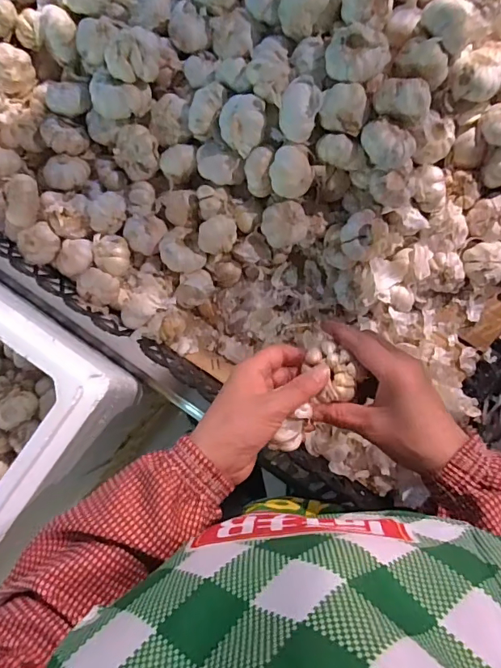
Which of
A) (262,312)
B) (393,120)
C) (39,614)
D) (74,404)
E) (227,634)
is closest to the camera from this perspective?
(227,634)

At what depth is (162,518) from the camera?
1.022ft

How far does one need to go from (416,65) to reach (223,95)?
20.8 centimetres

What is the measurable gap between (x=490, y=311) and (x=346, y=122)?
28.7cm

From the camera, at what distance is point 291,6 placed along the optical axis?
48.2 cm

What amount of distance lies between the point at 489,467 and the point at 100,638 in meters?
0.271

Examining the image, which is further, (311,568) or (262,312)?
(262,312)

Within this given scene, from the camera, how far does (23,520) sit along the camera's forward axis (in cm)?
43.0

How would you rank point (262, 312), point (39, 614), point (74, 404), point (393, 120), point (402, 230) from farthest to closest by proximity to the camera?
point (262, 312) → point (402, 230) → point (393, 120) → point (74, 404) → point (39, 614)

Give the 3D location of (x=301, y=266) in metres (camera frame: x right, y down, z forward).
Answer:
(0.067, -0.087, 0.588)

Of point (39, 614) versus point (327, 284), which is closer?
point (39, 614)

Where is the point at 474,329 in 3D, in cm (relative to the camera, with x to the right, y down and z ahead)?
(28.0, -0.6, 56.7)

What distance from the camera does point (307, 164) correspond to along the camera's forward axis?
0.503 metres

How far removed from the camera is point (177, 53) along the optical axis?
1.777 feet

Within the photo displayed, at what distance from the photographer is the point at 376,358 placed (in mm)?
356

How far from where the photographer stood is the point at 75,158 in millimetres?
567

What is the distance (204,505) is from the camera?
0.332m

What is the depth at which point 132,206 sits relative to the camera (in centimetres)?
56.1

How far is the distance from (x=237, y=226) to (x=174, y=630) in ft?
1.428

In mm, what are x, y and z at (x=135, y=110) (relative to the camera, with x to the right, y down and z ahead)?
(-135, -262, 531)

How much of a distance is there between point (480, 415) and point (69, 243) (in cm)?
53.4

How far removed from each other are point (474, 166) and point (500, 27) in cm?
14.8

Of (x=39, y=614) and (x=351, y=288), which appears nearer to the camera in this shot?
(x=39, y=614)
